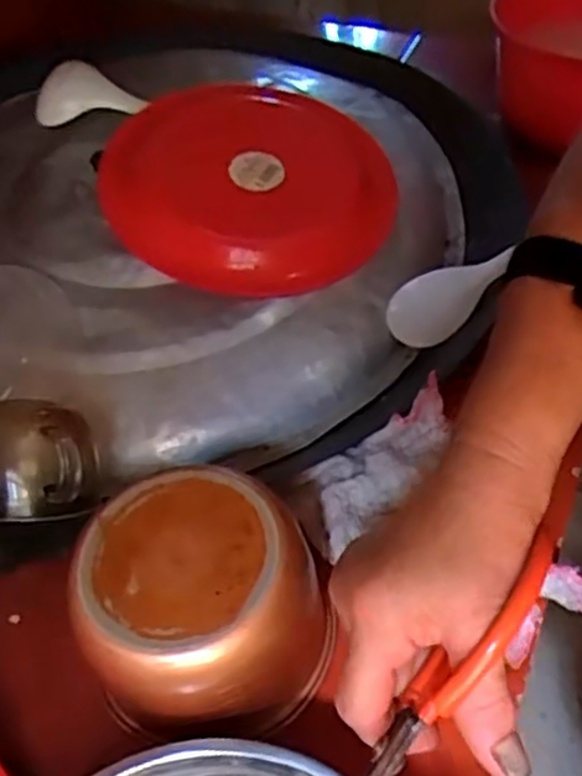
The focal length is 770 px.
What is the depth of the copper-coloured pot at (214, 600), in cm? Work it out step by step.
Edges: (198, 468), (198, 732)
Actual size ≈ 14.4 cm
Apparent size = 732 − 468 = 264 px
Distance = focal length × actual size ÷ apparent size = 770 × 14.4 ÷ 264 = 42.0 cm
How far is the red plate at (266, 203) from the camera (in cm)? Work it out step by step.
Edges: (96, 190), (398, 190)
Actual size ≈ 27.2 cm
Apparent size = 398 − 96 = 302 px
Distance = focal length × actual size ÷ apparent size = 770 × 27.2 ÷ 302 = 69.4 cm
